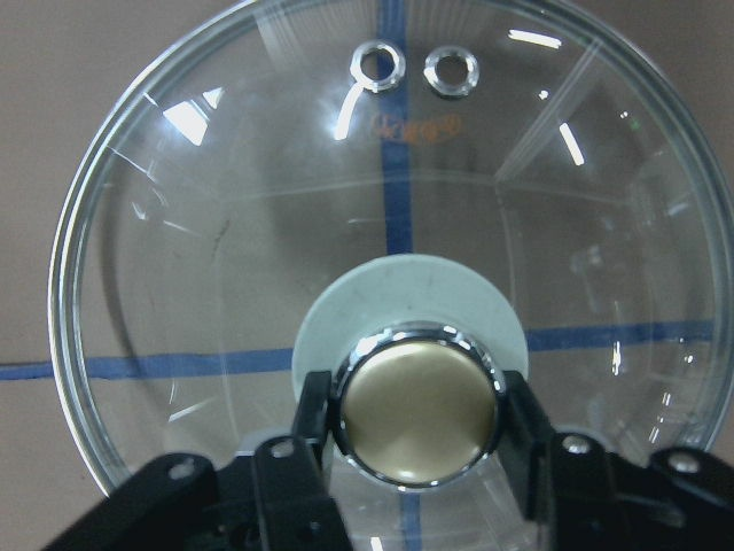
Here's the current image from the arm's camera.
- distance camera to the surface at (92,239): 20.8 cm
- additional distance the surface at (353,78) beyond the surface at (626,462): 8.2 cm
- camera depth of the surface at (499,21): 18.8 cm
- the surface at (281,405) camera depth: 23.4 cm
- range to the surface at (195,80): 18.9 cm
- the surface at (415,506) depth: 25.0 cm
